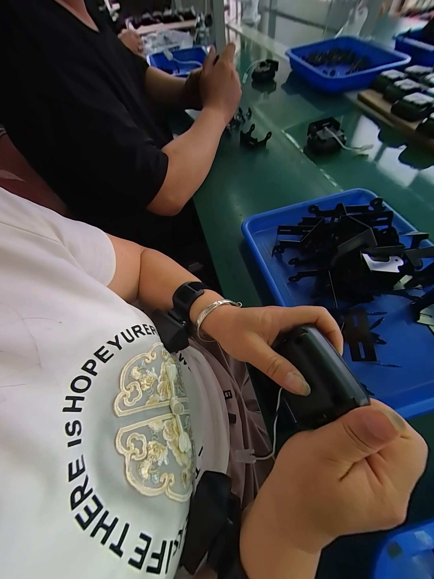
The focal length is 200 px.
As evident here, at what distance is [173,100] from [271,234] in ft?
2.154

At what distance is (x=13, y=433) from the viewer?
0.115 m

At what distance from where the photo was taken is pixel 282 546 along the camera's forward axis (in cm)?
13.1

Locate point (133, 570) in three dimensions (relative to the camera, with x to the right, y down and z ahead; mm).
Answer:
(-51, 173, 121)

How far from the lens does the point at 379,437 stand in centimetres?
11.4

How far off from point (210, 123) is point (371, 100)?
50.1 cm

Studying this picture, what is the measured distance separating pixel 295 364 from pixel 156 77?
916 millimetres

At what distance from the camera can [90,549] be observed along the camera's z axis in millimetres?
114

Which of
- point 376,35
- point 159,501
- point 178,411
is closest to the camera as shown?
point 159,501

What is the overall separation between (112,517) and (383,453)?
0.178m

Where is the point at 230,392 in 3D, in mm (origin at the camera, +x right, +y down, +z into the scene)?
(24, 186, 356)

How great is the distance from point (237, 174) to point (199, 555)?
0.635 meters

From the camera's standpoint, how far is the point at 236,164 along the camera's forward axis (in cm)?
53.2

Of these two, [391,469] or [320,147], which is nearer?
[391,469]

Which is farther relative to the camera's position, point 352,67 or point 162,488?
point 352,67

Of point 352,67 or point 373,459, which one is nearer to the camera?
point 373,459

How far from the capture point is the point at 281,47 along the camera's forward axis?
1.207m

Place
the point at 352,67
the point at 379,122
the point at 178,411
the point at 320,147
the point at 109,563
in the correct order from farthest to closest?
the point at 352,67
the point at 379,122
the point at 320,147
the point at 178,411
the point at 109,563

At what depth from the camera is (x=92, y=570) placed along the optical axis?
0.359ft

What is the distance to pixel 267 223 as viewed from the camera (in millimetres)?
365

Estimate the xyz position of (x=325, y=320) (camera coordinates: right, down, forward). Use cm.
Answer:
(9.3, 2.6, 16.9)

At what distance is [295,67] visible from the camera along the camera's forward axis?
2.441 feet

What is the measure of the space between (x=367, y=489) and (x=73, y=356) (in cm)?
21.4
